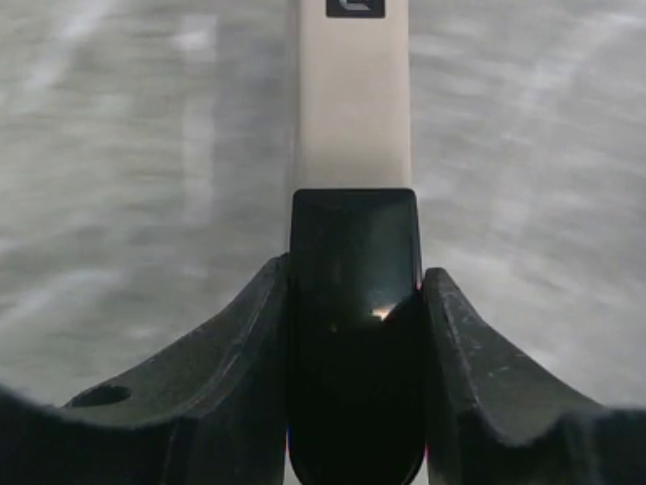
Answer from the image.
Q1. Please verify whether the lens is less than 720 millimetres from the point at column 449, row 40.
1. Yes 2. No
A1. 1

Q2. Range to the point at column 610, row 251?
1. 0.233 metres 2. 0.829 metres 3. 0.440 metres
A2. 3

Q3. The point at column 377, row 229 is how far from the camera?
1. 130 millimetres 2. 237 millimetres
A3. 1

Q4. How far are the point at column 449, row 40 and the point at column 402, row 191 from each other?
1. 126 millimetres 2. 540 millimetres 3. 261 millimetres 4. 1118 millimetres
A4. 3

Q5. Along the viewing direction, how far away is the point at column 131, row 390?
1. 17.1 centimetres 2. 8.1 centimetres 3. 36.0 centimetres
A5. 2

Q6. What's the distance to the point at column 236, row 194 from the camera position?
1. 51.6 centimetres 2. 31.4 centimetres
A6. 2

